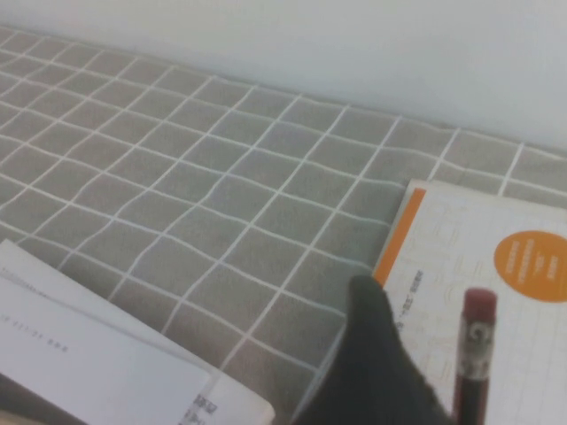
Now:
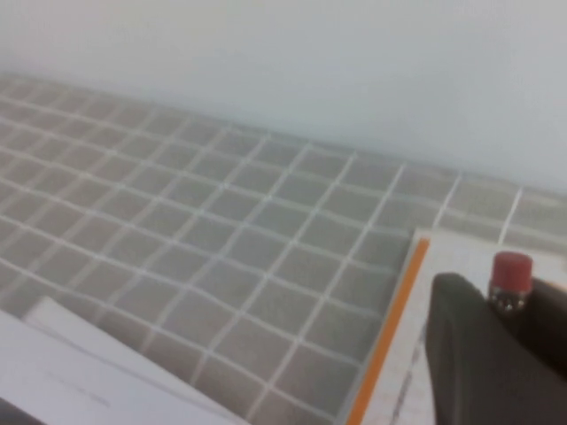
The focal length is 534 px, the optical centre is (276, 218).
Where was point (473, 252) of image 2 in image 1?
[471, 203]
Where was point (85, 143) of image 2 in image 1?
[60, 90]
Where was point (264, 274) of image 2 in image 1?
[246, 224]
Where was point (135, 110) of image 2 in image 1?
[115, 58]
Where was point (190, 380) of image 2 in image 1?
[160, 328]
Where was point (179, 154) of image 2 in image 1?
[160, 102]
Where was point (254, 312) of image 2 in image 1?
[234, 261]
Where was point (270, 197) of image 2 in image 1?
[256, 148]
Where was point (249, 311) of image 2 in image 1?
[228, 260]
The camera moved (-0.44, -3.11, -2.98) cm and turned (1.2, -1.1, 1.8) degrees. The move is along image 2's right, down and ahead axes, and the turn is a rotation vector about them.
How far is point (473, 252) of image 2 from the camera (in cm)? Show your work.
In image 1: (471, 203)
Lens distortion: small
With the camera's turn undone = (471, 203) rotated by (-1.2, 1.1, -1.8) degrees = (482, 208)
Disparity in y = 208 − 252 = -44 px
Pixels from centre = 208 − 218 = -10 px
Depth = (focal length × move down − pixels from centre × move ahead) / disparity = (534 × (-3.11) − (-10) × (-2.98)) / (-44) = (-1660.74 − 29.8) / (-44) = -1690.54 / (-44) = 38.4 cm
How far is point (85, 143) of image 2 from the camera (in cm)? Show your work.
In image 1: (60, 90)
Lens distortion: small
With the camera's turn undone = (60, 90) rotated by (-1.2, 1.1, -1.8) degrees = (69, 109)
Disparity in y = 109 − 143 = -34 px
Pixels from centre = 109 − 218 = -109 px
Depth = (focal length × move down − pixels from centre × move ahead) / disparity = (534 × (-3.11) − (-109) × (-2.98)) / (-34) = (-1660.74 − 324.82) / (-34) = -1985.56 / (-34) = 58.4 cm
